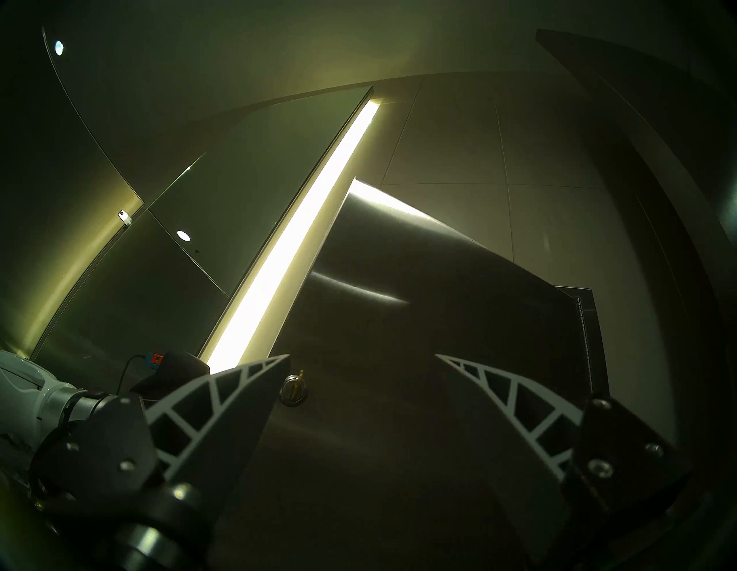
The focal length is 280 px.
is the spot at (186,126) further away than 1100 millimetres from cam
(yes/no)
yes
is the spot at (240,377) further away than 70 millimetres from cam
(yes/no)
yes
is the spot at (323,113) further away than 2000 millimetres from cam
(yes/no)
no
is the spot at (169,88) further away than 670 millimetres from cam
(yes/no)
yes
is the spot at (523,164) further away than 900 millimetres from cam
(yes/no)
no
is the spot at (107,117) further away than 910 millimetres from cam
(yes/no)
yes
